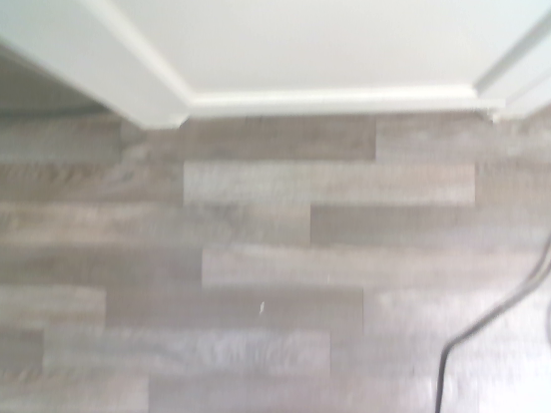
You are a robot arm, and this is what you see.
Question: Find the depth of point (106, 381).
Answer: 93.0 centimetres.

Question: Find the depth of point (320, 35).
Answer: 59.8 centimetres.

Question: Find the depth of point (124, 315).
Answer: 92.9 centimetres.

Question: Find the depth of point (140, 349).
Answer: 92.7 centimetres.

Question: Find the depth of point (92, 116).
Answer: 93.2 centimetres.

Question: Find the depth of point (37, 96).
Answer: 93.6 centimetres.

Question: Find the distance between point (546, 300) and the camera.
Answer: 89.1 centimetres.

